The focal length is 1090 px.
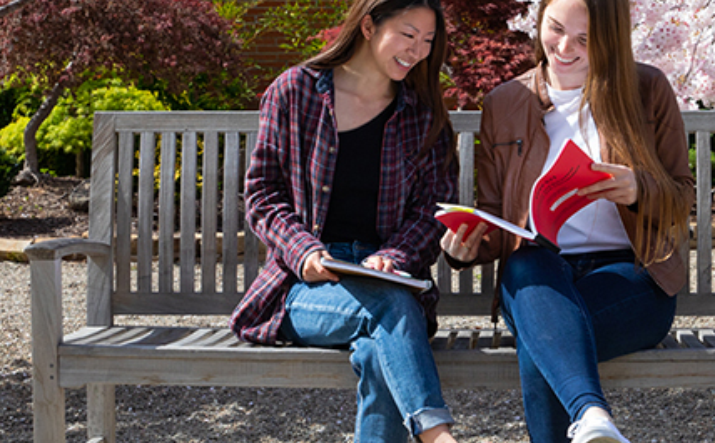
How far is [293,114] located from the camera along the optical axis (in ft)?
9.24

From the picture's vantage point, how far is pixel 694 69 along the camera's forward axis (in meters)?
4.79

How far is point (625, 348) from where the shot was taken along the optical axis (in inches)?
99.6

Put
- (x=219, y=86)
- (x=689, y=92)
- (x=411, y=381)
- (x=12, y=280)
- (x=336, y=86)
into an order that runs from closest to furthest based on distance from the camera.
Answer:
(x=411, y=381), (x=336, y=86), (x=689, y=92), (x=12, y=280), (x=219, y=86)

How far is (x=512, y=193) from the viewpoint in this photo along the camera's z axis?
275cm

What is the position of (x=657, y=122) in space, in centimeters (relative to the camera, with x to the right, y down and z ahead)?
(76, -25, 273)

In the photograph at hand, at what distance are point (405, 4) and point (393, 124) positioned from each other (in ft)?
1.00

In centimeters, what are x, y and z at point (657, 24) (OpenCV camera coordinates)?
(135, -89, 482)

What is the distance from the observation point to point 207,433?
12.4ft

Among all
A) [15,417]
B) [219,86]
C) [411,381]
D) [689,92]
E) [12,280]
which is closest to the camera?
[411,381]

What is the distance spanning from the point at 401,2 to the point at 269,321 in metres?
0.87

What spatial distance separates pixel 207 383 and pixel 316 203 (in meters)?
0.52

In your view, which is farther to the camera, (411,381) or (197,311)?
(197,311)

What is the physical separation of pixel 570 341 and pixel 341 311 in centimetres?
54

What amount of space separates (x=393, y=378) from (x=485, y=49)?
5469 mm

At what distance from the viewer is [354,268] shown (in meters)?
2.52

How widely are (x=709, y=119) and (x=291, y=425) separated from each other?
178 cm

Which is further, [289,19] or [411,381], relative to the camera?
[289,19]

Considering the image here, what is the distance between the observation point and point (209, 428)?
3.84 m

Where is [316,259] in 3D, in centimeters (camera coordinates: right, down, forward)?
(-10, 9, 264)

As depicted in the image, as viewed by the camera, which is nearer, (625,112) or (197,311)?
(625,112)

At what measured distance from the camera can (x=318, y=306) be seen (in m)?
2.63

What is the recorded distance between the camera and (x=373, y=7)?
2787 millimetres
